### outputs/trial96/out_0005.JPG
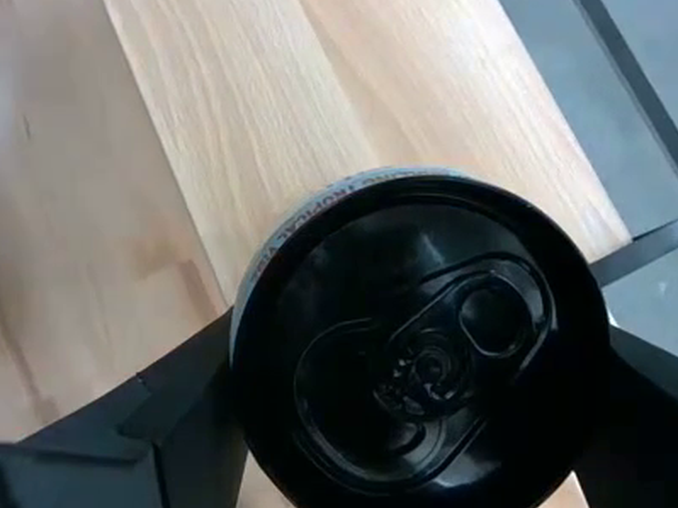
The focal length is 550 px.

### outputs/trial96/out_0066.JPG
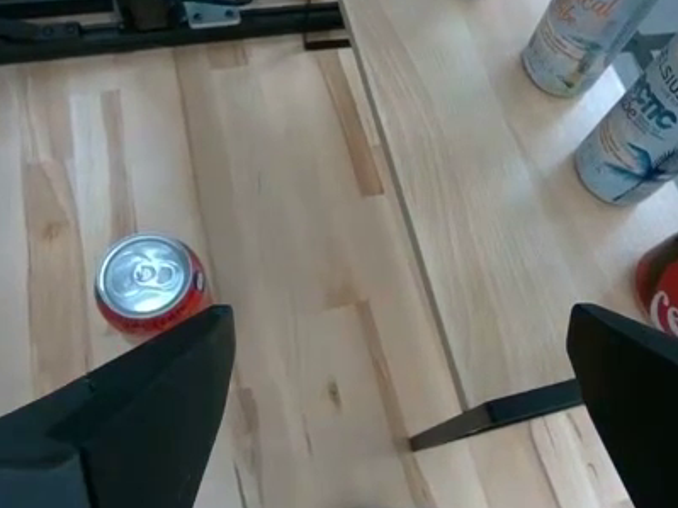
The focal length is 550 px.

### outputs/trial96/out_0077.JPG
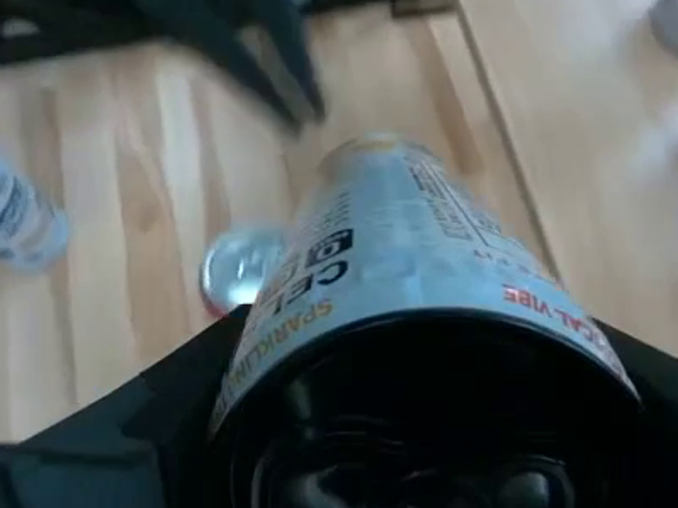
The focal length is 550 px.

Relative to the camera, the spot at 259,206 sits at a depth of 46.0 centimeters.
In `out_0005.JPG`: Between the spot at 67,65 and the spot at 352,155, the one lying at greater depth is the spot at 67,65.
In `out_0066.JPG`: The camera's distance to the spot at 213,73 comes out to 54.2 centimeters.
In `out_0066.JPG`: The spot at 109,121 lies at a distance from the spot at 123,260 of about 23.3 centimeters.
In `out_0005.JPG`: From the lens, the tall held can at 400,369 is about 7.6 centimeters away.
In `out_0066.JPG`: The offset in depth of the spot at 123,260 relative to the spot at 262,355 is -11.2 centimeters.
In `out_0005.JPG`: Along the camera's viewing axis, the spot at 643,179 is 148.6 centimeters out.
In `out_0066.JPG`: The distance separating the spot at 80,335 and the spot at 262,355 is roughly 13.9 centimeters.
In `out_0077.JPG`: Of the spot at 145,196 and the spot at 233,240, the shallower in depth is the spot at 233,240.
